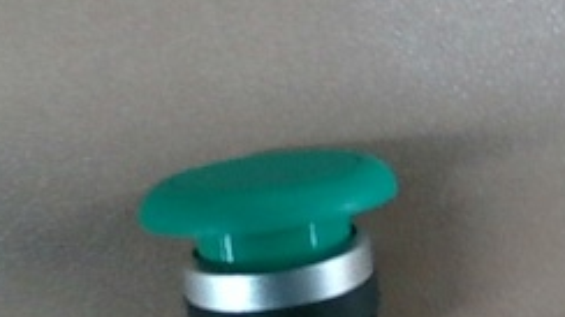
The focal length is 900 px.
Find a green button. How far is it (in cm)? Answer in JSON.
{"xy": [276, 209], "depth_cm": 12.9}
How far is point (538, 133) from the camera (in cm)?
15.2
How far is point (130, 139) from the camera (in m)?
0.152
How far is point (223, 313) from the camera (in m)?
0.130
